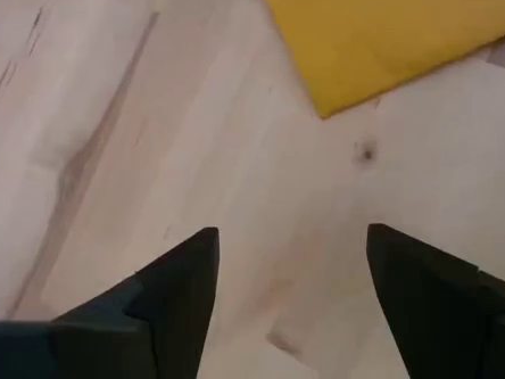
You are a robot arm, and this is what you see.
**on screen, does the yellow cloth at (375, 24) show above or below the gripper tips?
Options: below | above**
above

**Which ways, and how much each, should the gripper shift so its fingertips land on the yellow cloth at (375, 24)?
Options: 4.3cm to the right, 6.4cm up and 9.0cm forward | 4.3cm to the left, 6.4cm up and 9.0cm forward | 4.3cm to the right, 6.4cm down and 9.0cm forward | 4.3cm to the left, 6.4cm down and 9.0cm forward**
4.3cm to the right, 6.4cm up and 9.0cm forward

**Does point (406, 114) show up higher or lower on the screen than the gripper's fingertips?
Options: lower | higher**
higher

